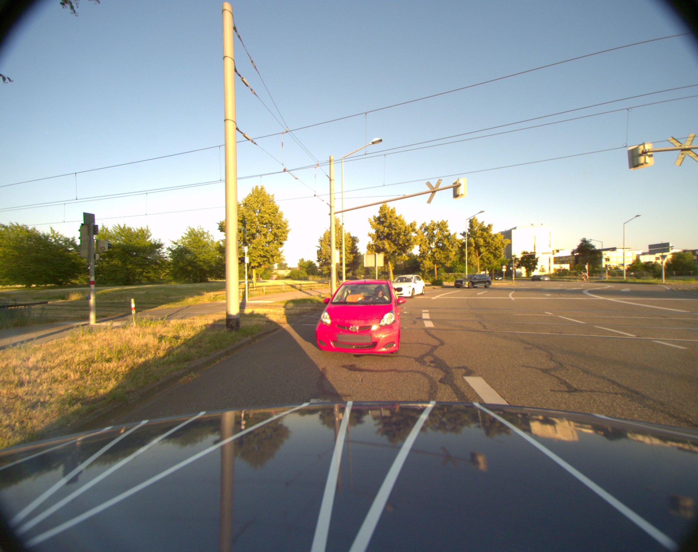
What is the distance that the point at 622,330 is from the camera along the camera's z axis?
661 centimetres

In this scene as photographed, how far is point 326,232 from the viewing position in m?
31.3

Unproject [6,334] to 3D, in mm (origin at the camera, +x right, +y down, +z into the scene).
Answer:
(-10877, 1751, 7742)

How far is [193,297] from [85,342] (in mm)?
14068

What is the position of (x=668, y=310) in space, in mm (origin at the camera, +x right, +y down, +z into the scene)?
(12231, 1229, 9417)

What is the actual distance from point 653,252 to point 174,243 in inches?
2652

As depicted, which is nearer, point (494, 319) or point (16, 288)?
point (494, 319)

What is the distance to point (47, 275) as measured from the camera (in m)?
32.3

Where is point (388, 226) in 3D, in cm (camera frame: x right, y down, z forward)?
(402, -543, 2558)

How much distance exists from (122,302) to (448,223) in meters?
34.5

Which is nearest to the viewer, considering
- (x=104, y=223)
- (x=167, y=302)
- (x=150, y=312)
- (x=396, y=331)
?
(x=396, y=331)

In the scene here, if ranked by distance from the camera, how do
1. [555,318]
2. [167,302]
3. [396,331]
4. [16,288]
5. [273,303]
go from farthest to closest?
[16,288] → [167,302] → [273,303] → [555,318] → [396,331]

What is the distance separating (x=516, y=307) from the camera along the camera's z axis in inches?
445

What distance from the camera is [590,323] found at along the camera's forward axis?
759 cm

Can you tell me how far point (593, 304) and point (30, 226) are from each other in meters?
58.9

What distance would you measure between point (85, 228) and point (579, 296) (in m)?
25.2

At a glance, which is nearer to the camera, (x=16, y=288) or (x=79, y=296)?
(x=79, y=296)

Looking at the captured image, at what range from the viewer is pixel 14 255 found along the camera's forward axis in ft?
100

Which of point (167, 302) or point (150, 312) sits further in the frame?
point (167, 302)

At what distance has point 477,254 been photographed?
39.1 m

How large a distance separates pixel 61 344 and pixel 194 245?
3954 centimetres

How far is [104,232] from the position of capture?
37.7 m

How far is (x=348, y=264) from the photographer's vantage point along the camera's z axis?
3176 centimetres
